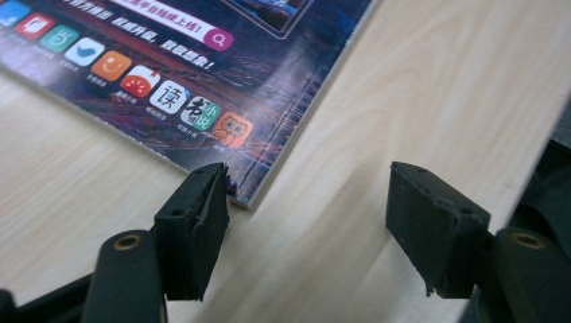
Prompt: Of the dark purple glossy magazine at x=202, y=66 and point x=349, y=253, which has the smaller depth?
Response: point x=349, y=253

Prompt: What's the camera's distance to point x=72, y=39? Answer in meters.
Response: 0.136

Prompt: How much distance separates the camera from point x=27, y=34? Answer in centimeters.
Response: 13.7

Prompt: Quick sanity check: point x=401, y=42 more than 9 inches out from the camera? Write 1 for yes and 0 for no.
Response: 0

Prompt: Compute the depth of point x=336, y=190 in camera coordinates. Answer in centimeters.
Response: 11.5

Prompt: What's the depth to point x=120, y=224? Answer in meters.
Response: 0.108

